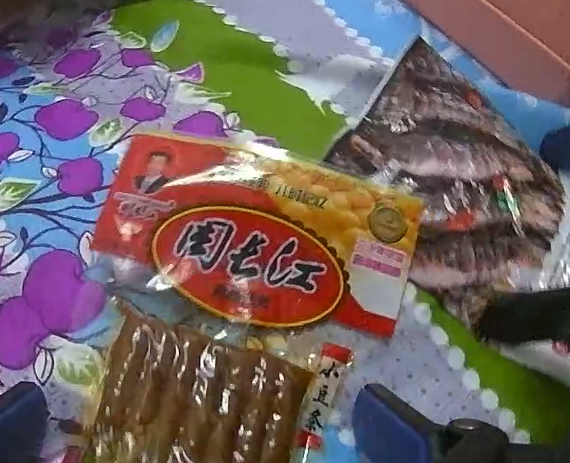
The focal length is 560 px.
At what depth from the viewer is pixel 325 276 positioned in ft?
0.551

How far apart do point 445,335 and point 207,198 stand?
8.7 centimetres

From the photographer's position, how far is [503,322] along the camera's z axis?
0.168 metres

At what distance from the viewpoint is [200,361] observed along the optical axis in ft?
0.493

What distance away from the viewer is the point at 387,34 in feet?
0.908

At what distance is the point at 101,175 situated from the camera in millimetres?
187

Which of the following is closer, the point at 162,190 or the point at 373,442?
the point at 373,442

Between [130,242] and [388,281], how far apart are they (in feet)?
0.262

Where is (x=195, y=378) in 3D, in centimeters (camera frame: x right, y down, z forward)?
(-2.4, 4.0, 14.7)

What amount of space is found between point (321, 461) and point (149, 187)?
9.7cm

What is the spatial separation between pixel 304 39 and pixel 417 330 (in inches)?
6.06

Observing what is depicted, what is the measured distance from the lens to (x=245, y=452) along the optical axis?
0.454 feet

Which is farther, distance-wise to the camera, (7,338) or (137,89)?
(137,89)

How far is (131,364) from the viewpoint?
0.147 metres

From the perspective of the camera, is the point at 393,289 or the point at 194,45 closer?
the point at 393,289

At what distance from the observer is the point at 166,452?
0.440 feet

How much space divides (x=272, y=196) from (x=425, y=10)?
0.586 feet

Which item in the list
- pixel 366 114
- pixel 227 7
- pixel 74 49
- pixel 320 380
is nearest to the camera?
pixel 320 380

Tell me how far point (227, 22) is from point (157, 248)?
0.137 metres

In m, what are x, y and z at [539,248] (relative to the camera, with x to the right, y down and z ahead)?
(0.096, 0.005, 0.195)

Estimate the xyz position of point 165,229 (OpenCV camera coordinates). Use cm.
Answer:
(-3.6, -0.1, 16.7)

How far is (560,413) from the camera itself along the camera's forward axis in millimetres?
163

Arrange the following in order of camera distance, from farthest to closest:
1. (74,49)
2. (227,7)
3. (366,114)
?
(227,7) → (74,49) → (366,114)
